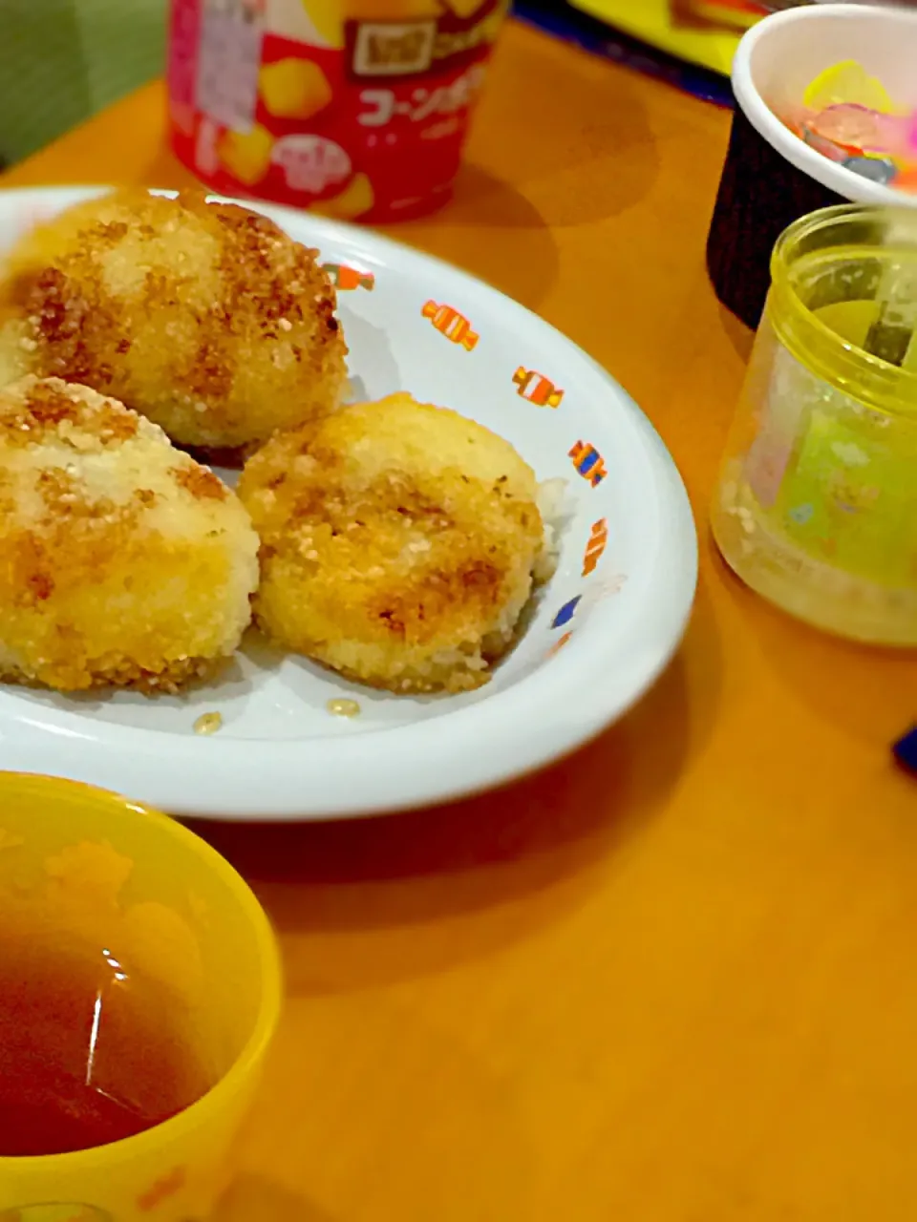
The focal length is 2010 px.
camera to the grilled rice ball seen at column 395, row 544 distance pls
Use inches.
16.7 in
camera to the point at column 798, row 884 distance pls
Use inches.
15.7 in
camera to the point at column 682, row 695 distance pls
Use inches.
17.0 in
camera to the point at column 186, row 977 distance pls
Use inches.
11.5 in
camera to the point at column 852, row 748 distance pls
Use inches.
16.9 in
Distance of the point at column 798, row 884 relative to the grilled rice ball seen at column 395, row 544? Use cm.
10.9 cm
